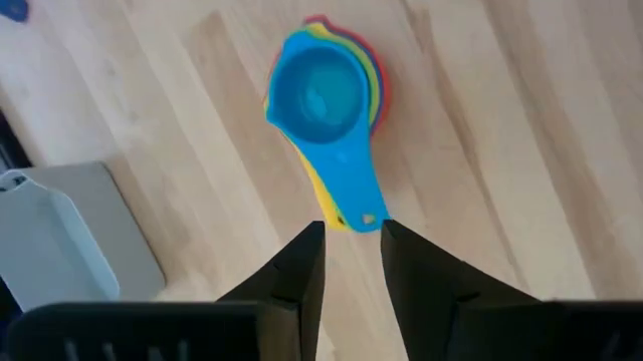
[request] Measured only along the gripper's pointing direction, how far away from the fingertips is the light blue cup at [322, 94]?
[reply] 0.126m
[request] need to line up on the light blue cup, how much each way
[reply] 0.012m left, 0.037m up
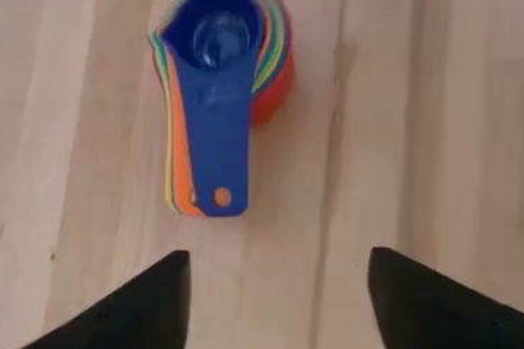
[request] Measured only along the gripper's pointing direction, how far away from the fingertips is the handles at [209, 163]?
[reply] 0.137m
